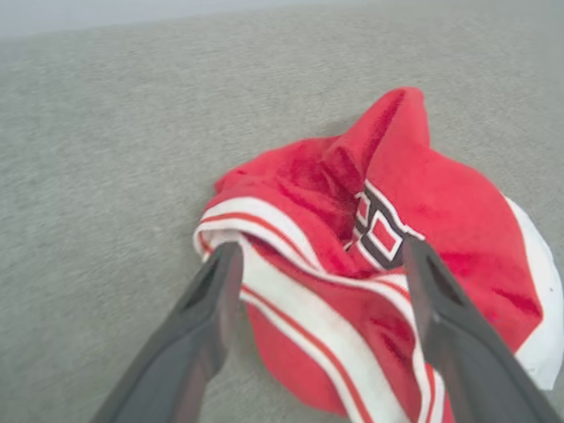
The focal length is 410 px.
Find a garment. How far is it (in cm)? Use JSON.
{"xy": [343, 362], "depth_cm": 16.3}
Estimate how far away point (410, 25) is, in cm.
42.9
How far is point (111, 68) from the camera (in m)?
0.297
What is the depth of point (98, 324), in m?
0.198
